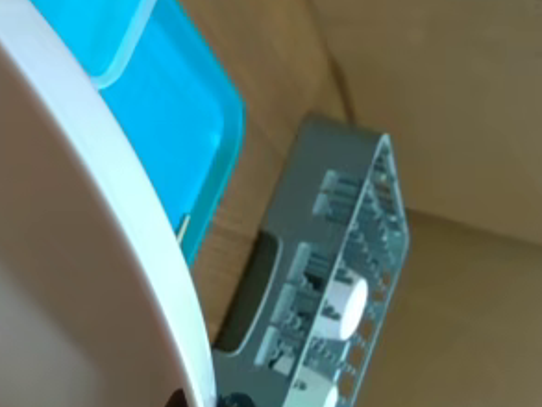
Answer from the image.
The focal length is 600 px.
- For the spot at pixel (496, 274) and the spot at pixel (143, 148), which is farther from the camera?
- The more distant is the spot at pixel (496, 274).
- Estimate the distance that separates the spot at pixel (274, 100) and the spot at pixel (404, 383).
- The distance is about 29.5 in.
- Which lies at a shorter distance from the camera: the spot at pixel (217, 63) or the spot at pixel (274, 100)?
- The spot at pixel (217, 63).
